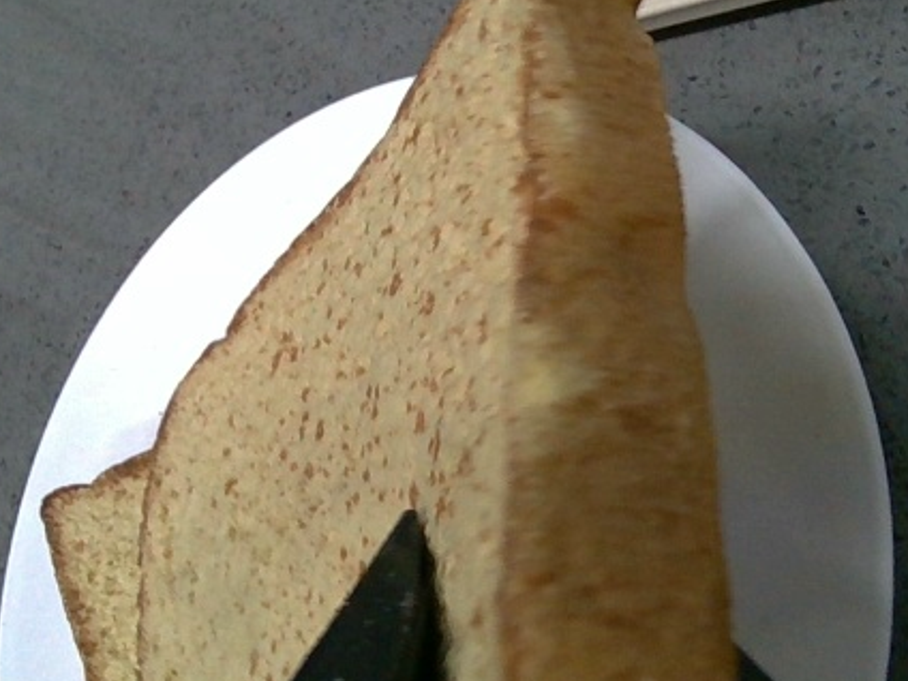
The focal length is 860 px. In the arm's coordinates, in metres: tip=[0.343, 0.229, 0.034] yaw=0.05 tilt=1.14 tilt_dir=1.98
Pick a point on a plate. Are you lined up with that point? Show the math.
Plate: at (806, 489)
Going straight down, the gripper lands at: (481, 535)
Offset right in the image ≈ 0.023 m
Offset up in the image ≈ 0.022 m
Image right, in the arm's axes = (cos(yaw), sin(yaw)) = (cos(0.05), sin(0.05)) = (0.999, 0.050)
Image up, in the arm's axes = (-sin(yaw), cos(yaw)) = (-0.050, 0.999)
Move = offset right × image right + offset up × image up = 0.023 × (0.999, 0.050) + 0.022 × (-0.050, 0.999) = (0.022, 0.023) m
Goal = tip + move = (0.343, 0.229) + (0.022, 0.023) = (0.365, 0.252) m
Distance to move = √(0.022² + 0.023²) = 0.032 m
Lined up (within 0.02 m)? 0.032 ≥ 0.02, so no
